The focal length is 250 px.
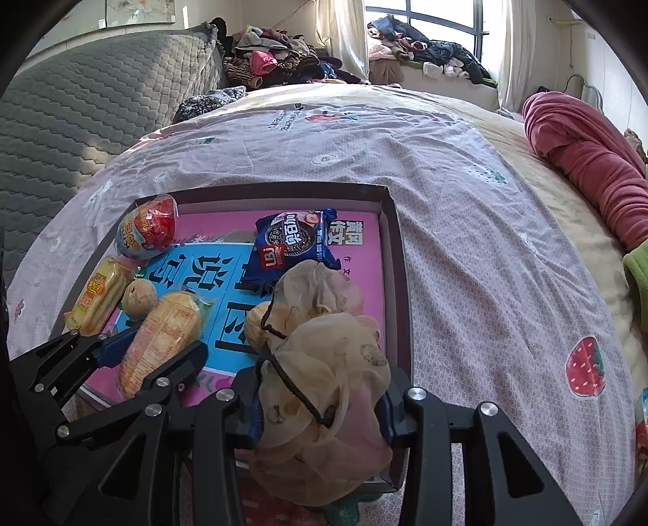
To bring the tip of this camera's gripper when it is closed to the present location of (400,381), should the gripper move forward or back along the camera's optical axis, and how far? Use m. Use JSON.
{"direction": "back", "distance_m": 0.042}

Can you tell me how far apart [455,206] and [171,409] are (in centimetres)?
29.0

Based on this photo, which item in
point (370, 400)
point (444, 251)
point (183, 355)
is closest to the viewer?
point (370, 400)

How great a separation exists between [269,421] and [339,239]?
0.160m

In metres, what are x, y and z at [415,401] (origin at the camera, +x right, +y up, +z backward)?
(0.031, -0.040, -0.072)

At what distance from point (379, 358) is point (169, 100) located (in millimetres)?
1213

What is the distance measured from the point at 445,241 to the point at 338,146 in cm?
21.9

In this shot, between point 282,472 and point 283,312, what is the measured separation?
76mm

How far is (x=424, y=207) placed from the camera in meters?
0.230

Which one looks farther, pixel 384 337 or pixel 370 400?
pixel 384 337

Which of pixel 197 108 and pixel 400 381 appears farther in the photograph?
pixel 197 108

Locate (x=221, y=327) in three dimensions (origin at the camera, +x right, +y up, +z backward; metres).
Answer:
(-0.070, -0.031, -0.163)

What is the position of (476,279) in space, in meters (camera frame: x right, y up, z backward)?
(0.120, 0.003, -0.167)

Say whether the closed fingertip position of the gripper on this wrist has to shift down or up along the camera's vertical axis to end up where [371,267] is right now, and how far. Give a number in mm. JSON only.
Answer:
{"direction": "up", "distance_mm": 48}

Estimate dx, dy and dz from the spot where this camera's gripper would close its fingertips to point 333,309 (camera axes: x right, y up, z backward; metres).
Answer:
(0.005, 0.024, 0.008)

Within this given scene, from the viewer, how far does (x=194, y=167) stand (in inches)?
12.71

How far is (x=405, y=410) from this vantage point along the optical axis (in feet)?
0.242

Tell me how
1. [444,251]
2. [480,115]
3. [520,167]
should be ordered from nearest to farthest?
[444,251] < [520,167] < [480,115]

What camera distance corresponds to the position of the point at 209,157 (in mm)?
339

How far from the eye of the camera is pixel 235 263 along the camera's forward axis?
7.84 inches

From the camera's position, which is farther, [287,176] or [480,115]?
[480,115]

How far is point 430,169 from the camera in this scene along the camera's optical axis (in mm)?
276

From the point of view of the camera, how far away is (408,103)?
26.25 inches

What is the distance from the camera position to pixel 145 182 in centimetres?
32.6

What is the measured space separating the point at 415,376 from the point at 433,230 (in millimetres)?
137

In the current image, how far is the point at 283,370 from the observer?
85mm

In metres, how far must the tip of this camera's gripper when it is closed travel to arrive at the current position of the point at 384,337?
0.043
